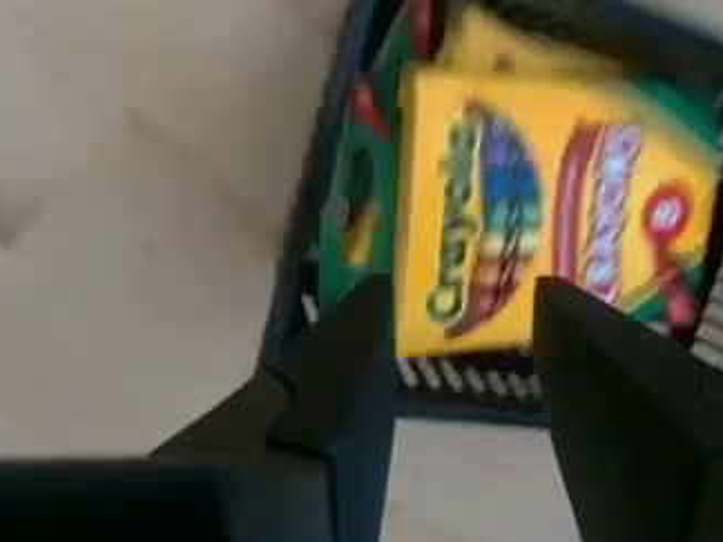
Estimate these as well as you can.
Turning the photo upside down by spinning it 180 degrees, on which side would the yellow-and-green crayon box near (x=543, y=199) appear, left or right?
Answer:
Left.
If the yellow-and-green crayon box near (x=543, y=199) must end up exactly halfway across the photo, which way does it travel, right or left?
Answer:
Left.
